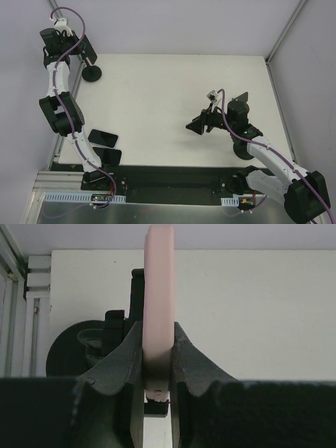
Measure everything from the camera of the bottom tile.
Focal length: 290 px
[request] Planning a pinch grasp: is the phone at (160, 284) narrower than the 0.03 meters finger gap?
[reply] Yes
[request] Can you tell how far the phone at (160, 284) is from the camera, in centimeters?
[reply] Roughly 12.0 centimeters
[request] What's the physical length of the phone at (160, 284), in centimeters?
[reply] Roughly 7.8 centimeters
